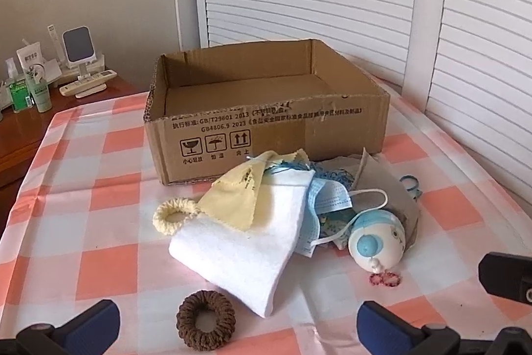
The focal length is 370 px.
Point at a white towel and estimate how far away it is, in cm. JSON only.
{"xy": [244, 263], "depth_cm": 25.0}
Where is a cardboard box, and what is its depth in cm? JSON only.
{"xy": [331, 114], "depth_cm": 34.0}
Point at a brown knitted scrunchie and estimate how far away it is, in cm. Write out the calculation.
Pixel: (203, 300)
Endpoints: (177, 320), (234, 320)
Size in pixels = 234 - 177 = 57 px
True size ≈ 3.9 cm
Distance from the camera = focal length × true size / size in pixels = 370 × 3.9 / 57 = 25.3 cm
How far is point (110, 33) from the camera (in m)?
0.912
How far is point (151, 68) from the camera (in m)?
1.060
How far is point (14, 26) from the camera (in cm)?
73.3
